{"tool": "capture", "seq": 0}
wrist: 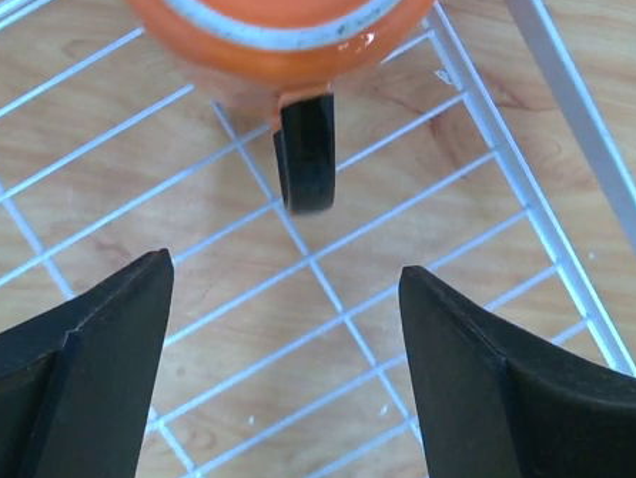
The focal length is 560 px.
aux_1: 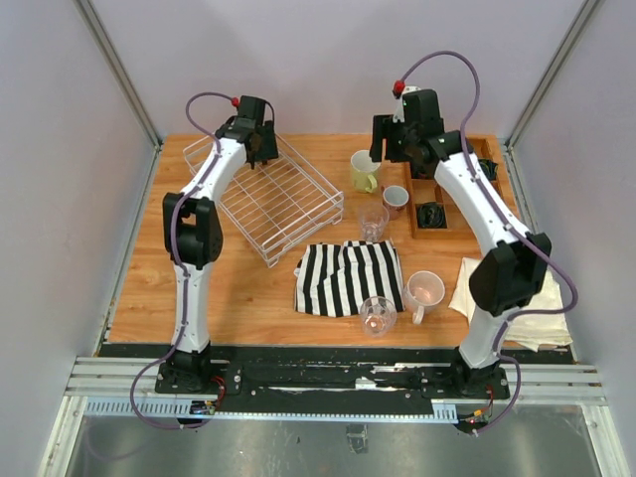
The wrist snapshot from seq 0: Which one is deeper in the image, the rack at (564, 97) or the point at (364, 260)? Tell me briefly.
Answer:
The point at (364, 260), I'd say.
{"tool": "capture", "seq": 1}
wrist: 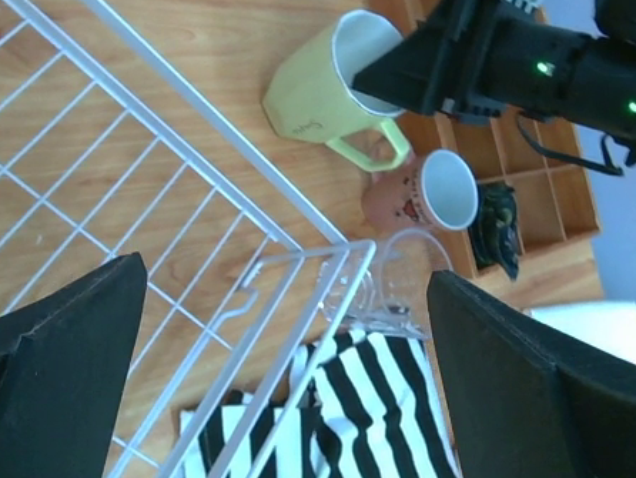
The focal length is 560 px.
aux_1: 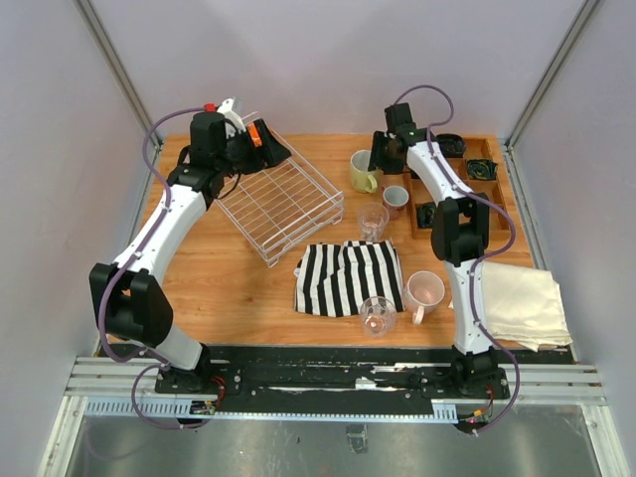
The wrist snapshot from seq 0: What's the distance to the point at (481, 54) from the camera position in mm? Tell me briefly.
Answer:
Estimated at 253 millimetres.
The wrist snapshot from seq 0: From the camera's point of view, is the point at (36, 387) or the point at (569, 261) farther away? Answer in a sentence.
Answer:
The point at (569, 261) is farther.
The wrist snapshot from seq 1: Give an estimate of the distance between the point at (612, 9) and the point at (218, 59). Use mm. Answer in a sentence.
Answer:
I get 289 millimetres.
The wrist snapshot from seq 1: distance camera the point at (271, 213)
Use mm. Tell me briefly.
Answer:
About 468 millimetres from the camera.
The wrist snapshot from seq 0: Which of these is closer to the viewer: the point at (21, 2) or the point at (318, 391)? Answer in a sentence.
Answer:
Pretty sure it's the point at (21, 2).
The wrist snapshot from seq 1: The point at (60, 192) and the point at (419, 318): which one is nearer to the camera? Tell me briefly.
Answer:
Should be the point at (60, 192).
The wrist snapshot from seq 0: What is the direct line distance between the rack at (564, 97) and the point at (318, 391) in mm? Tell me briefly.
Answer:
About 177 millimetres apart.
